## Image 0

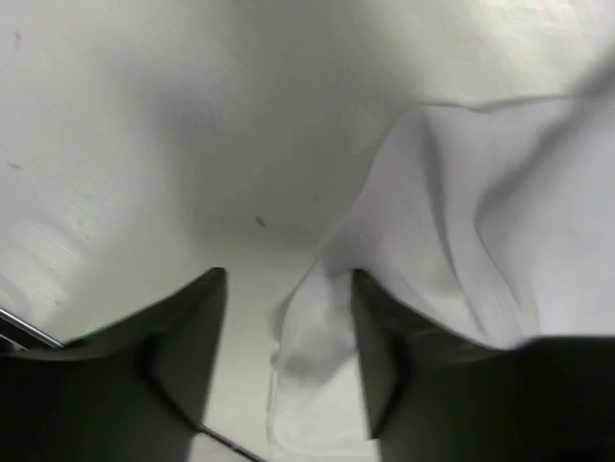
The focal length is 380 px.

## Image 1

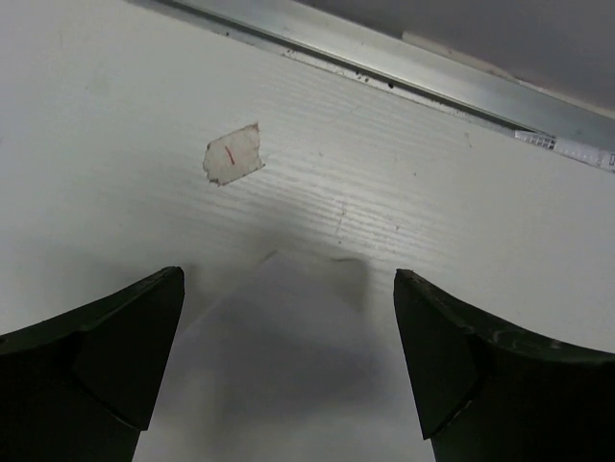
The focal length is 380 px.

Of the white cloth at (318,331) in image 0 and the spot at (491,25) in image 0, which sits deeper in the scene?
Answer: The white cloth at (318,331) in image 0
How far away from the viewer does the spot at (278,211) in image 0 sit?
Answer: 16.1 centimeters
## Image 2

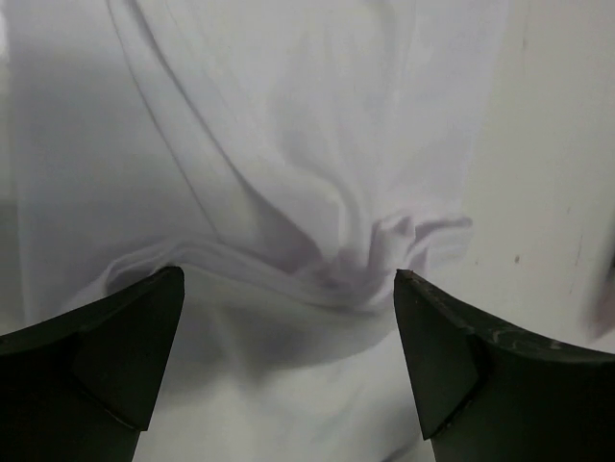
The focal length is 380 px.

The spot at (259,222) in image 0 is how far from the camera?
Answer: 16.7 centimeters
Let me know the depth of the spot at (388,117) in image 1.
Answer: 17.2 centimeters
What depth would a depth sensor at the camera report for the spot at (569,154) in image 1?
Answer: 17.7 centimeters
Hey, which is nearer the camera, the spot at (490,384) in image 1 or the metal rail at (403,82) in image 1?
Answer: The spot at (490,384) in image 1
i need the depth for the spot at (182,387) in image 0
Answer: 8.4 centimeters
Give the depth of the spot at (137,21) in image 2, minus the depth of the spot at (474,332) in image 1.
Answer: 4.0 centimeters
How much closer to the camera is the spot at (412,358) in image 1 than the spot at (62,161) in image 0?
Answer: 4.2 centimeters
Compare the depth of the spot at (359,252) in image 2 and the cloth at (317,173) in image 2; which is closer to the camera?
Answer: The cloth at (317,173) in image 2
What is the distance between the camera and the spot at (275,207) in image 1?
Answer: 17.1 centimeters
